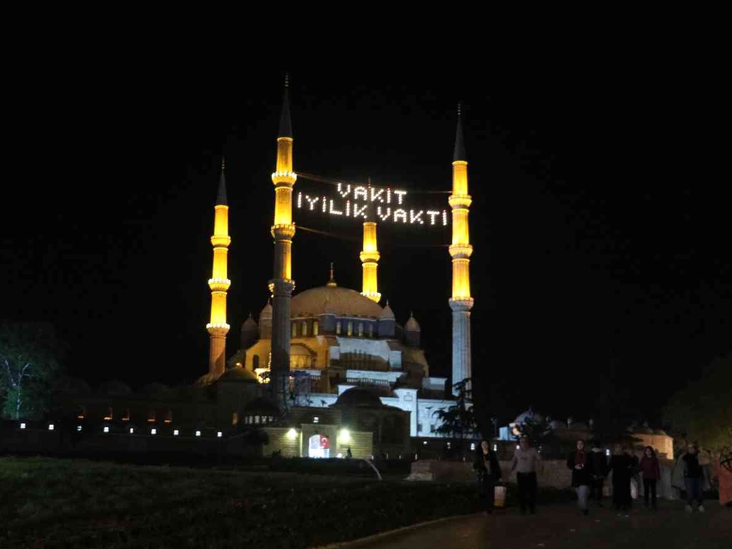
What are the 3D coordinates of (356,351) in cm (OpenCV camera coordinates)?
(-70, 539, 7518)

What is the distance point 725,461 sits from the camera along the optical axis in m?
20.3

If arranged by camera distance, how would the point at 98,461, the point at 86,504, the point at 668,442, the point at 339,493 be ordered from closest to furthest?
the point at 339,493, the point at 86,504, the point at 98,461, the point at 668,442

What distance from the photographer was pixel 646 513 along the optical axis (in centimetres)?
1730

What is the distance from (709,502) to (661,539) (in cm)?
1036

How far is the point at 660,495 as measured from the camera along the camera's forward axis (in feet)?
84.4

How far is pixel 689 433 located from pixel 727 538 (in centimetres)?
4078

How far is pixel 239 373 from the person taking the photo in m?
69.5

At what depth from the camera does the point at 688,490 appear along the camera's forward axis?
739 inches

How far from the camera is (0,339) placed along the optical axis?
167ft

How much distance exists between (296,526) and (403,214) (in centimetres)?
5950

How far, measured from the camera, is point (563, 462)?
85.0 feet

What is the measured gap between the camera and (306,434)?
5532cm

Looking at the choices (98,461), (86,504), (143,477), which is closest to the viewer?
(86,504)

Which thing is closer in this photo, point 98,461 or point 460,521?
point 460,521

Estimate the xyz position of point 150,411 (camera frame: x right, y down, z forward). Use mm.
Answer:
(-13529, 8577, 67076)

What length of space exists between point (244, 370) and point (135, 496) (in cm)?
5053

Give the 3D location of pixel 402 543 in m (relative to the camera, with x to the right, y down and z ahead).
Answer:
(0.45, 3.32, 13.27)

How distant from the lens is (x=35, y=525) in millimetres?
14124

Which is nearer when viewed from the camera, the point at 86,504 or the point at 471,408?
the point at 86,504

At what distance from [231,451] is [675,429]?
75.7 ft

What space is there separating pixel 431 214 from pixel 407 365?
38.6 feet
